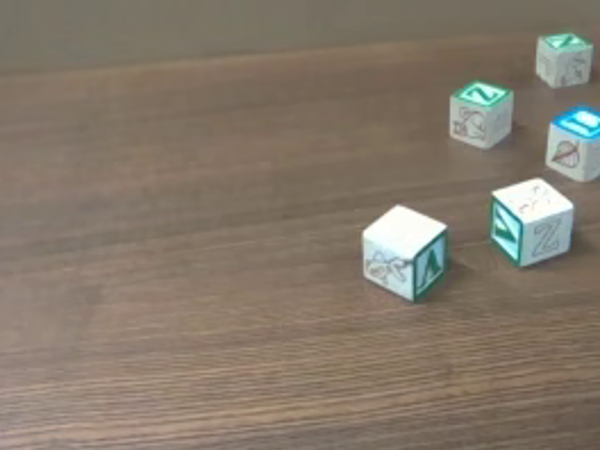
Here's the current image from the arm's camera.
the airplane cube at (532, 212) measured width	4cm.
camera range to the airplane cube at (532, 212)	36cm.
